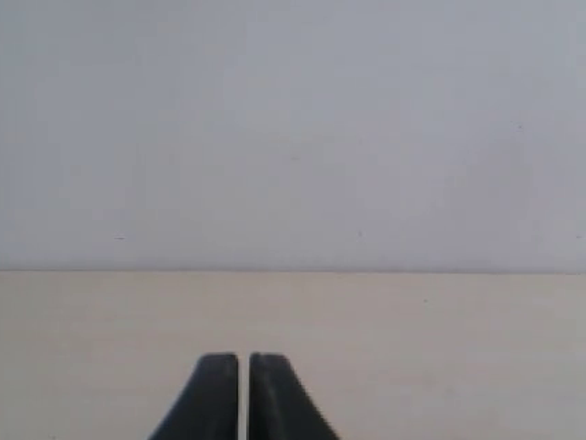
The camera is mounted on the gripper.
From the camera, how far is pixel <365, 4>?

~624 mm

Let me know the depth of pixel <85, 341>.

~562 mm

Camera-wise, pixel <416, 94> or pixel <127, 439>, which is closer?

pixel <127, 439>

